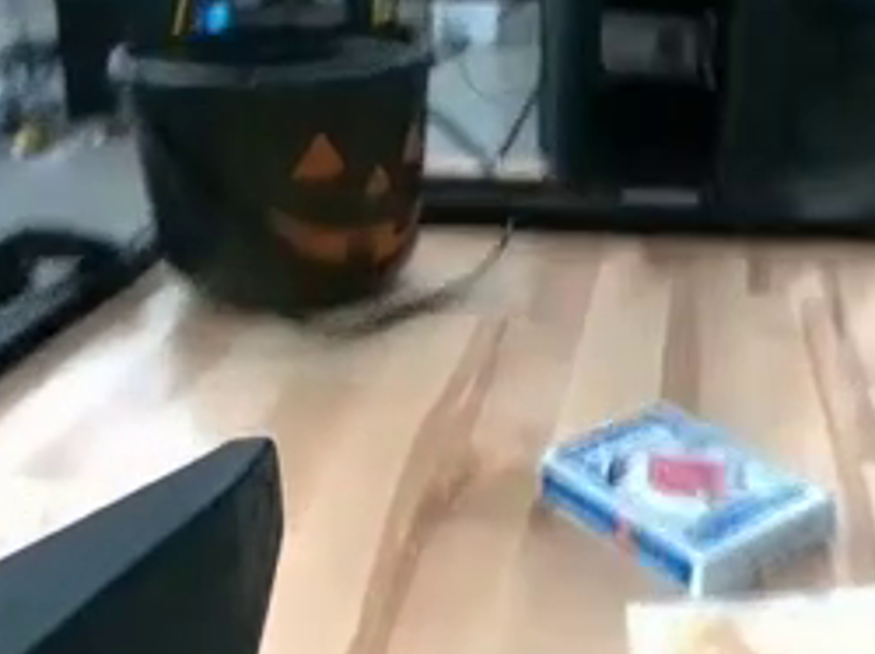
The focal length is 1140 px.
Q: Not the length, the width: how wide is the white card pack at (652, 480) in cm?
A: 9.4
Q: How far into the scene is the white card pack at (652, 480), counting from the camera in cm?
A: 42.4
